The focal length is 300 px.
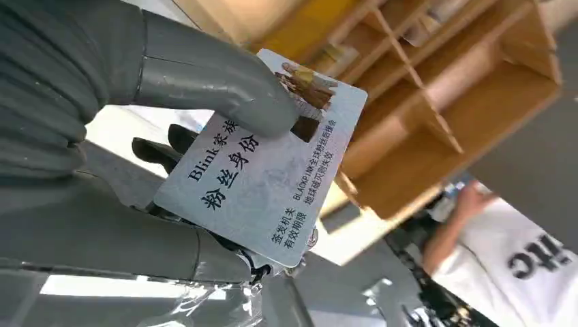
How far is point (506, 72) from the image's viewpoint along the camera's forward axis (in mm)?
289

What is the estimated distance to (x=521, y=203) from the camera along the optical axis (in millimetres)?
330

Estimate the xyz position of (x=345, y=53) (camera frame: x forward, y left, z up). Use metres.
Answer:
(0.180, -0.034, 0.069)

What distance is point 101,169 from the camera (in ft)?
3.717

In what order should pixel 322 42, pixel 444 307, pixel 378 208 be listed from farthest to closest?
pixel 444 307 → pixel 378 208 → pixel 322 42

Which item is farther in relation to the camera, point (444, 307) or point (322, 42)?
point (444, 307)

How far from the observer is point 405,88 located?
0.820ft

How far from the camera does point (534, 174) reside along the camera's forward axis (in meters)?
0.337

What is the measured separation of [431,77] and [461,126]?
0.076 metres

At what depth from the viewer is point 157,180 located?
4.208 feet

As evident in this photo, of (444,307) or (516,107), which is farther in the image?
(444,307)

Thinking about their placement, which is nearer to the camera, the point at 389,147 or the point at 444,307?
the point at 389,147

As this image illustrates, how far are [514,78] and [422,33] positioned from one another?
0.123 metres

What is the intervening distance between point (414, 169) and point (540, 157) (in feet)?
0.584

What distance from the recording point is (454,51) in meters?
0.242

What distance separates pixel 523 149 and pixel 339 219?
0.274m

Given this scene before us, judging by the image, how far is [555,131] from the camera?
1.147 ft

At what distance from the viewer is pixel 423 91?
24.2 centimetres

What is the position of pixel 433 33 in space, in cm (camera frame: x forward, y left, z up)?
(23.2, -11.5, 10.6)

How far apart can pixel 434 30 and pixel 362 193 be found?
0.529ft

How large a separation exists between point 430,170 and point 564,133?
201mm

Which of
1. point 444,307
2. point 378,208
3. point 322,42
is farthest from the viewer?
point 444,307

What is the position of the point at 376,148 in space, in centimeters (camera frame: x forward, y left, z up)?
(31.0, -9.1, 1.8)
